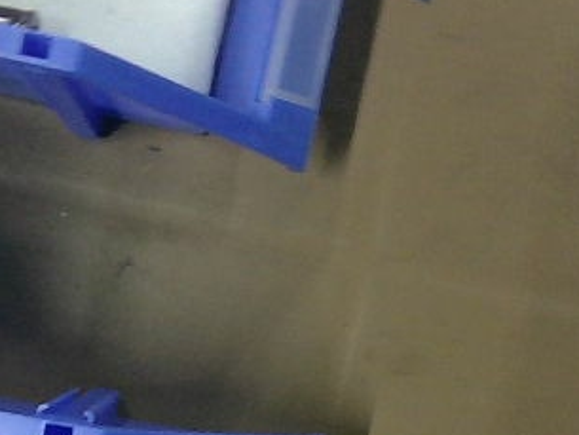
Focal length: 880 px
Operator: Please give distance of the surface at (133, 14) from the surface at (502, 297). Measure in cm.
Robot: ~22.5cm.
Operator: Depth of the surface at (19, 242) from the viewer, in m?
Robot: ~0.412m.
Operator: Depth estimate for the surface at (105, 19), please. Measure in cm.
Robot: ~40.9cm.
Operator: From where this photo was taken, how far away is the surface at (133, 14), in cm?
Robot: ~41.1cm.
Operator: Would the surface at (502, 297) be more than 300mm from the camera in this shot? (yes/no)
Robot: Yes.
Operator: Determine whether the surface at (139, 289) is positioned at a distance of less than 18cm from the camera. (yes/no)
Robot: No.
